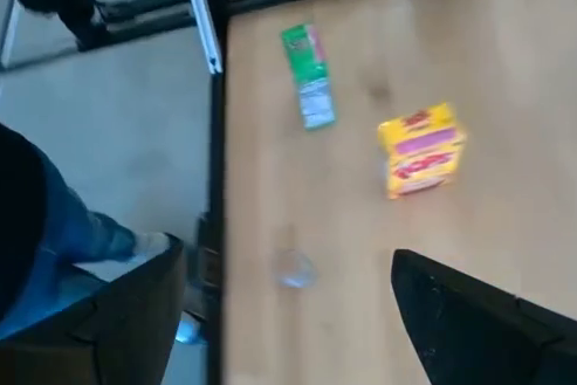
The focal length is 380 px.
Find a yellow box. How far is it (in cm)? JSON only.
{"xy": [420, 138], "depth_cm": 35.3}
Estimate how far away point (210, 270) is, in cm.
46.8
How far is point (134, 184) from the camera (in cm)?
163.5
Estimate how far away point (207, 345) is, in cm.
47.6
